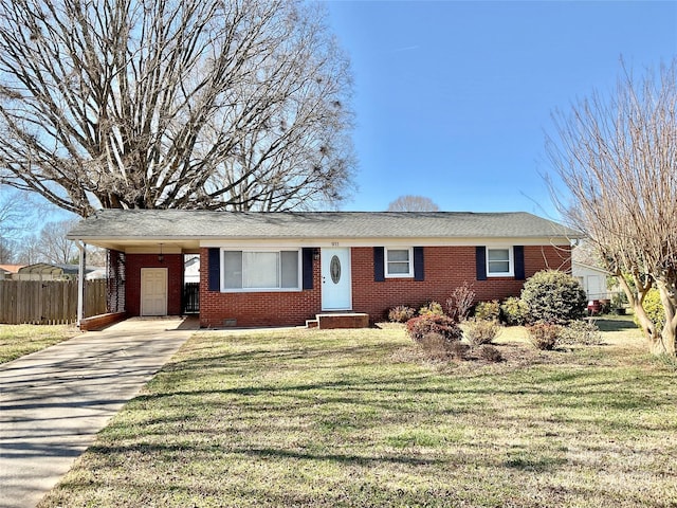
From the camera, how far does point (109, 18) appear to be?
18.2m

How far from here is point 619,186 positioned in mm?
7605

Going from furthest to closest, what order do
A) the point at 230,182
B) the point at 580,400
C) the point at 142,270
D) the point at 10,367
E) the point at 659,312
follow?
1. the point at 230,182
2. the point at 142,270
3. the point at 659,312
4. the point at 10,367
5. the point at 580,400

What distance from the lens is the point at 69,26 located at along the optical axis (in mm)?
17703

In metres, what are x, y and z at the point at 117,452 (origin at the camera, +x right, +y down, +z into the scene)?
(-2.02, 1.81, 3.98)

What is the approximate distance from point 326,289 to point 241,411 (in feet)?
28.6

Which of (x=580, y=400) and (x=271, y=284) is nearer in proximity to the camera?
(x=580, y=400)

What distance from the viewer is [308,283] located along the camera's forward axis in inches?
531

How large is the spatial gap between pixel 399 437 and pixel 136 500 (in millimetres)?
2336

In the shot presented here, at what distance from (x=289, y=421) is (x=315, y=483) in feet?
4.85

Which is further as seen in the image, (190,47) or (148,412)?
(190,47)

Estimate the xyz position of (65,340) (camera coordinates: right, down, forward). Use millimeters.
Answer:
(-6825, 2152, 10867)

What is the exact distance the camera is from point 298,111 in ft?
73.0

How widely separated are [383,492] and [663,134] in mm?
7471

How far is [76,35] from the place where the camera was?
17906 mm

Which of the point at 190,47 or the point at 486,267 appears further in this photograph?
the point at 190,47

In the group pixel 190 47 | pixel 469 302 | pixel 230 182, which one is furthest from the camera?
pixel 230 182

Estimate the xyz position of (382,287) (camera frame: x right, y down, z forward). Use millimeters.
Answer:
(1403, 1065, 13914)

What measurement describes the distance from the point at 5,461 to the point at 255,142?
20763 millimetres

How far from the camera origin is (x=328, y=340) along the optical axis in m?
10.4

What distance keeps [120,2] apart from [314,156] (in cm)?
1112

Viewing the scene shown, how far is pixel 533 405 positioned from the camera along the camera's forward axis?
17.3 feet

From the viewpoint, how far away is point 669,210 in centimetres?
712
